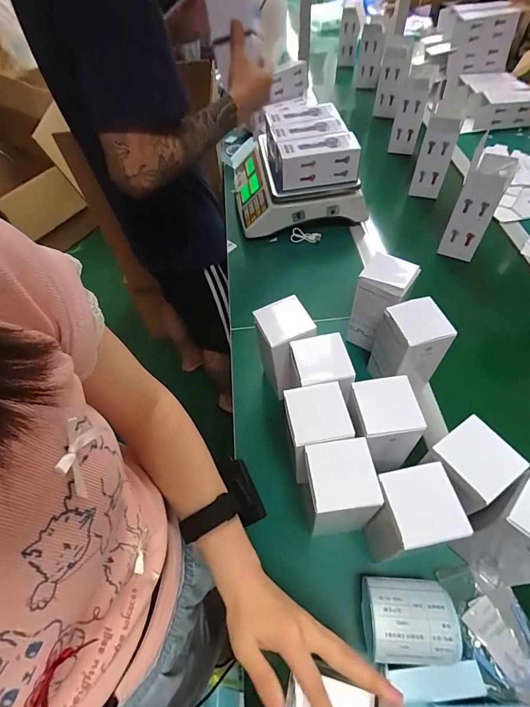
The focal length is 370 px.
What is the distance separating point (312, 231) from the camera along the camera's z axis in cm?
83.3

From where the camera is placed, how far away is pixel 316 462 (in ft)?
1.33

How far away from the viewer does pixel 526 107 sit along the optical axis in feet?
3.45

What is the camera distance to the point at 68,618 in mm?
210

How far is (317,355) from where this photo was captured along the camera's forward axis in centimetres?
48.7

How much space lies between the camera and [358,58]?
49.16 inches

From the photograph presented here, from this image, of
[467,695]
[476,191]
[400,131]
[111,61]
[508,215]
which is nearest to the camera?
[467,695]

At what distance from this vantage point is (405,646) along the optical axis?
39.2 cm

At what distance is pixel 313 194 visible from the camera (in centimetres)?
78.2

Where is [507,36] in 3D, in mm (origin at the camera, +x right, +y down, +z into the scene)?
(717, -940, 1057)

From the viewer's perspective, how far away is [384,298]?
548mm

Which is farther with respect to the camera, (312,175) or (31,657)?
(312,175)

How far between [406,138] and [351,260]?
49.1 centimetres

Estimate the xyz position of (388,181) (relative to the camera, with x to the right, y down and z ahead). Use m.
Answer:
(0.418, -0.585, 1.223)

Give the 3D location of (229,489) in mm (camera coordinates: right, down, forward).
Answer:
(-38, 146, 399)

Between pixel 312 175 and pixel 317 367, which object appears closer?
pixel 317 367

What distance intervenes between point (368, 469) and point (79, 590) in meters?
0.29

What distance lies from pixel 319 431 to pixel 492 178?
563 millimetres

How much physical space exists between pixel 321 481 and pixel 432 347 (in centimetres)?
25.0

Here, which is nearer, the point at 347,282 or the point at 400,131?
the point at 347,282

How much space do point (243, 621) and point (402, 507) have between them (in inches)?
7.18

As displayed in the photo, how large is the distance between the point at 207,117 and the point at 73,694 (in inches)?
26.11

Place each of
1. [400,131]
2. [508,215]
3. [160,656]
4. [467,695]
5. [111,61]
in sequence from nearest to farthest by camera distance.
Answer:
[160,656], [467,695], [111,61], [508,215], [400,131]
